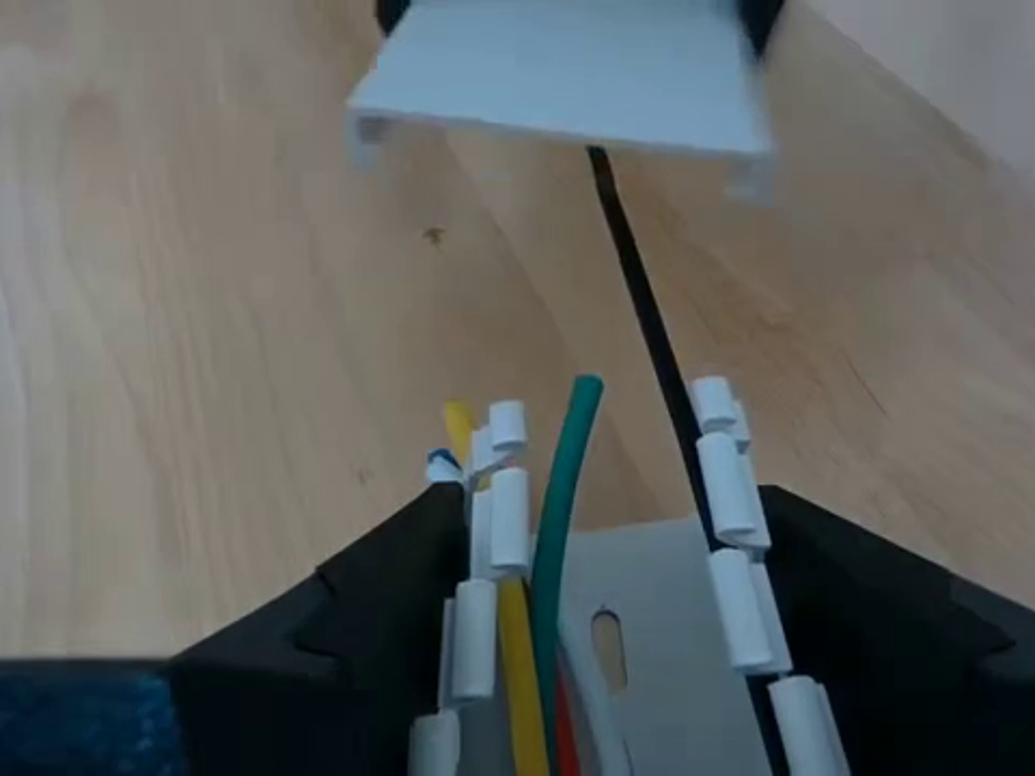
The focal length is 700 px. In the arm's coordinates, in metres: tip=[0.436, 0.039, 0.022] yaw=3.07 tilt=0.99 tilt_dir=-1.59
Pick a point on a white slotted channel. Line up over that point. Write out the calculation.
White slotted channel: pixel (723, 462)
Where the gripper would land: (620, 559)
Gap right in the image ≈ 0.013 m
Gap up in the image ≈ -0.004 m
Image right, in the arm's axes = (cos(yaw), sin(yaw)) = (cos(3.07), sin(3.07)) = (-0.997, 0.072)
Image up, in the arm's axes = (-sin(yaw), cos(yaw)) = (-0.072, -0.997)
Move = gap right × image right + gap up × image up = 0.013 × (-0.997, 0.072) + (-0.004) × (-0.072, -0.997) = (-0.013, 0.005) m
New position = tip + move = (0.436, 0.039) + (-0.013, 0.005) = (0.423, 0.044) m
Length of the move = √((-0.013)² + 0.005²) = 0.014 m
Already lined up (within 0.02 m)? 0.014 < 0.02, so yes
